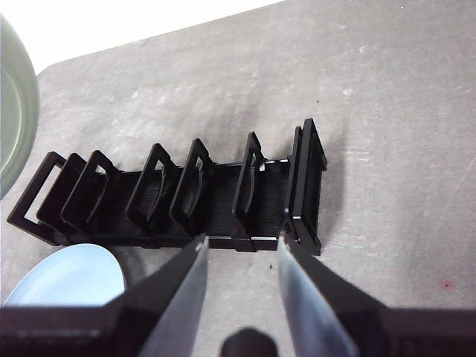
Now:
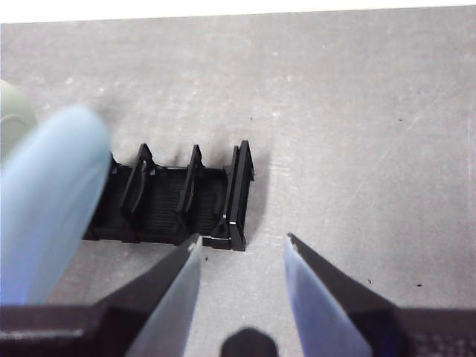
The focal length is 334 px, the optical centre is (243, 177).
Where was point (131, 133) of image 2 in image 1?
[190, 136]
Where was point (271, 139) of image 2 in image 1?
[344, 121]
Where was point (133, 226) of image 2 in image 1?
[189, 231]
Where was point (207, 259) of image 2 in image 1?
[271, 267]
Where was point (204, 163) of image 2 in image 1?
[265, 156]
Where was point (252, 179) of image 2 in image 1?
[323, 169]
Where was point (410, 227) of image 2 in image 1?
out of view
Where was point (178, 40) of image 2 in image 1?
[236, 36]
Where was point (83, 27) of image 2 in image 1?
[148, 44]
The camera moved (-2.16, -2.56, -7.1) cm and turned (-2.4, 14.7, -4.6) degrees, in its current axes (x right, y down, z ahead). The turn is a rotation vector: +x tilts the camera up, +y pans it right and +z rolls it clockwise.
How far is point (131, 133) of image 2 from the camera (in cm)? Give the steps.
Same point in image 1: (190, 136)
Lens distortion: small
Corrected for the turn = (190, 136) rotated by (2.4, -14.7, 4.6) degrees = (100, 110)
Shift in x = 100 − 131 = -31 px
Pixels from centre = 100 − 243 = -143 px
Depth = (focal length × move right − pixels from centre × move ahead) ÷ shift = (334 × (-2.16) − (-143) × (-7.1)) ÷ (-31) = (-721.44 − 1015.3) ÷ (-31) = -1736.74 ÷ (-31) = 56.0 cm
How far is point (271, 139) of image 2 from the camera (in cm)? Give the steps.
Same point in image 1: (344, 121)
Lens distortion: small
Corrected for the turn = (344, 121) rotated by (2.4, -14.7, 4.6) degrees = (260, 114)
Shift in y = 114 − 139 = -25 px
Pixels from centre = 114 − 177 = -63 px
Depth = (focal length × move down − pixels from centre × move ahead) ÷ shift = (334 × (-2.56) − (-63) × (-7.1)) ÷ (-25) = (-855.04 − 447.3) ÷ (-25) = -1302.34 ÷ (-25) = 52.1 cm
